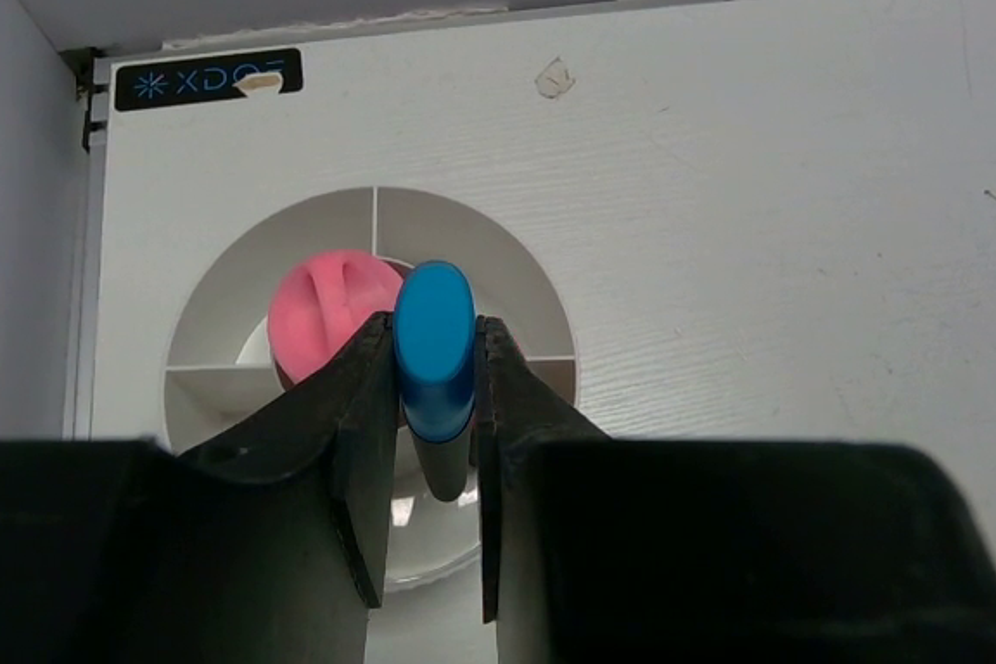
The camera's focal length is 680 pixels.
gripper tip distance to the blue-capped marker ... 2.0 centimetres
the white divided bowl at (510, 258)/the pink round-topped stick closer to jaws ... the pink round-topped stick
distance from fingertips to the black label ... 32.6 centimetres
